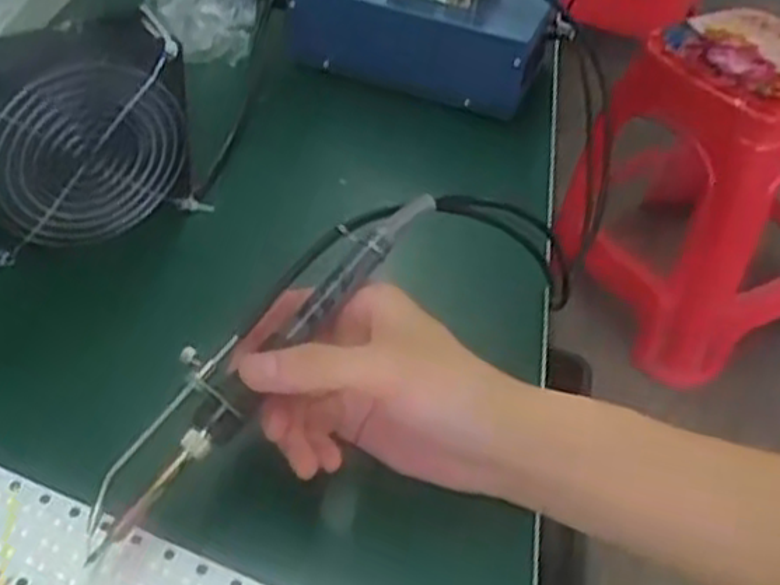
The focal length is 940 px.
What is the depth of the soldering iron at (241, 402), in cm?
41.1
